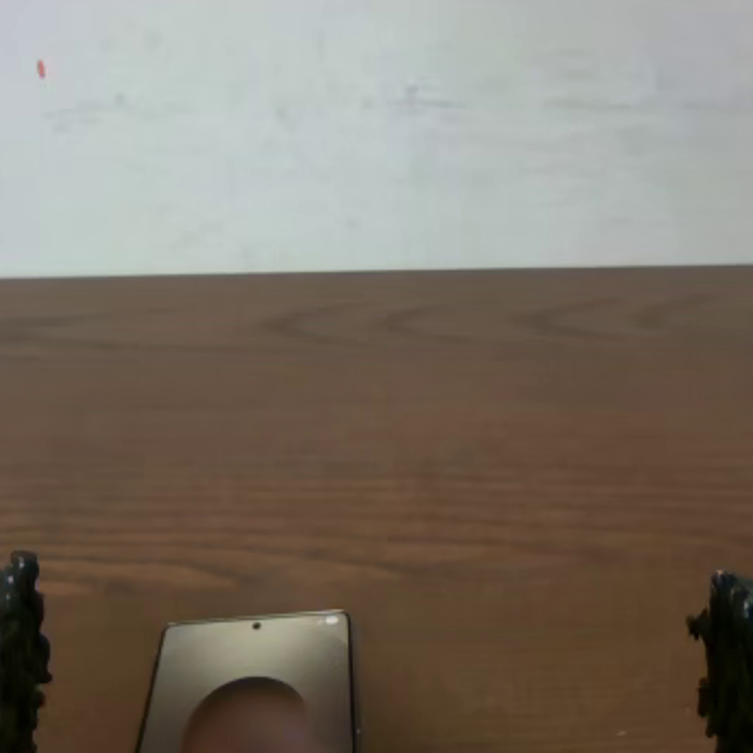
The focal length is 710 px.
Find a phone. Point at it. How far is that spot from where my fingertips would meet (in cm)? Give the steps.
Where the fingertips would meet: pixel (385, 612), depth ≈ 9.5 cm
Phone: pixel (253, 673), depth ≈ 27.2 cm
Forward = object depth - fingertip depth = 27.2 - 9.5 = 17.7 cm
Right of the fingertips ≈ -5.3 cm
Down from the fingertips ≈ 8.6 cm
Straight-line distance = √(forward² + right² + down²) = √(17.7² + (-5.3)² + 8.6²) = 20.4 cm
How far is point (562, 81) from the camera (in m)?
0.571
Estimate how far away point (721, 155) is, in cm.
61.7
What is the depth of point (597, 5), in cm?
54.5
